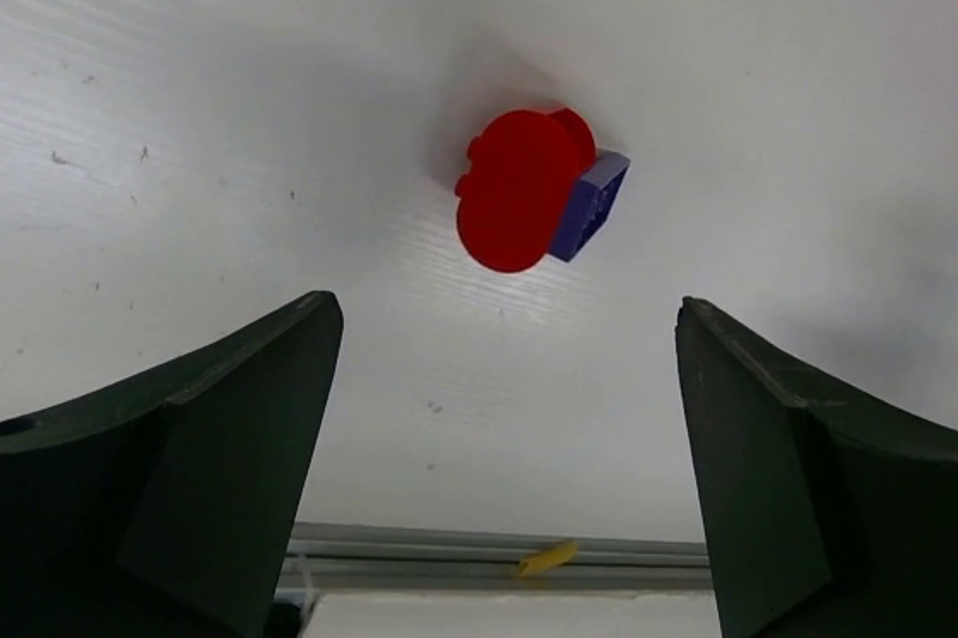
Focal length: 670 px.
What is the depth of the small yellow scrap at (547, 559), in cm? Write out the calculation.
Physical size ≈ 4.0 cm
Edge pixels: (519, 570), (578, 547)
Size in the image = sqrt((578 - 519)^2 + (570 - 547)^2) = 63 px
Distance = focal length * physical size / size in the image = 670 * 4.0 / 63 = 42.5 cm
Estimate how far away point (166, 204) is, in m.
0.243
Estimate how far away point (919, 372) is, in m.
0.462
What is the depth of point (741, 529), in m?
0.100
